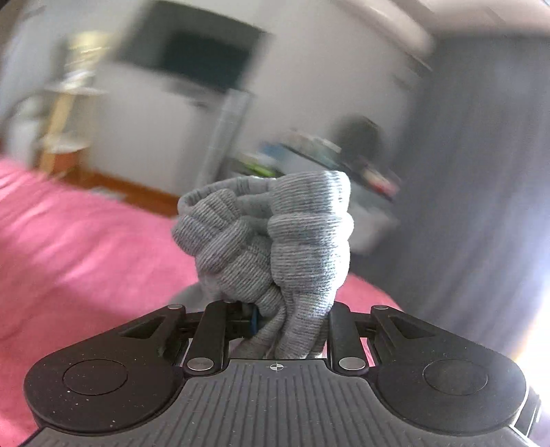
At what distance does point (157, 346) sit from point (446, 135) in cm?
197.5

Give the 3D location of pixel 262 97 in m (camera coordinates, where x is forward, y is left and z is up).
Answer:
(1.730, 0.103, 0.979)

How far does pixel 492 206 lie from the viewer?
40.42 inches

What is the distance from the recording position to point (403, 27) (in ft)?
5.21

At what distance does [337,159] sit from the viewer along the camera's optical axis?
1.95 meters

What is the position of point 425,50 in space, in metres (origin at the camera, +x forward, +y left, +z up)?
(1.688, -1.415, 1.714)

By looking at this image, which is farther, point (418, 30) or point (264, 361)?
point (418, 30)

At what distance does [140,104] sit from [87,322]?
6.141 ft

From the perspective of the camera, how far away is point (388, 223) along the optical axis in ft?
5.09

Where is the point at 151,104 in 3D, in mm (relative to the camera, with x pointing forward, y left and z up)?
(1628, 952, 959)

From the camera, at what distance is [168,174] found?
1861 mm

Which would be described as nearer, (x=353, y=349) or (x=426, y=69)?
(x=353, y=349)

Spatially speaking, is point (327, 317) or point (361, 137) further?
point (361, 137)

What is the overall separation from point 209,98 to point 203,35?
0.53 meters

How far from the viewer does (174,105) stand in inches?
65.71

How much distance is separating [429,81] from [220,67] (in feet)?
5.67

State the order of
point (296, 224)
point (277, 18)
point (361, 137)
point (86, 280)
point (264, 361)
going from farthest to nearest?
point (361, 137) → point (277, 18) → point (86, 280) → point (296, 224) → point (264, 361)

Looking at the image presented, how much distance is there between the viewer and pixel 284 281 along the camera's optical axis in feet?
0.30

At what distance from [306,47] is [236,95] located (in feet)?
2.37

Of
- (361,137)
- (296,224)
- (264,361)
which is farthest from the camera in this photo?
(361,137)

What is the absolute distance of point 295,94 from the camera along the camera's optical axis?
1.76 metres

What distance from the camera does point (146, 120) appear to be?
5.482 feet

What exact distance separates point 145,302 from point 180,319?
1.269 feet
